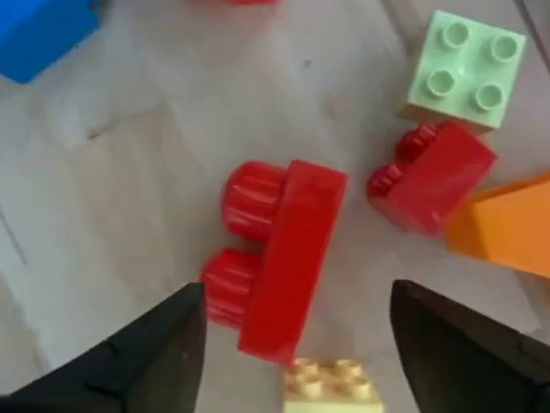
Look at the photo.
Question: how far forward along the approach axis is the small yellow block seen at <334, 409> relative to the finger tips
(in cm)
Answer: 1.4 cm

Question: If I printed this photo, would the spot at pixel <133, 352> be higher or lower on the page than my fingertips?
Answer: lower

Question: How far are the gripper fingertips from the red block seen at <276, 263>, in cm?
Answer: 3.0 cm

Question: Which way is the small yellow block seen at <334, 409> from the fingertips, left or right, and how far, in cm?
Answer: right: 1.0 cm

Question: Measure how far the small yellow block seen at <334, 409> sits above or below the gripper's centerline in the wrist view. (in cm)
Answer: down: 4.5 cm

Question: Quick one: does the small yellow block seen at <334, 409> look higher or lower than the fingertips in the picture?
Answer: lower

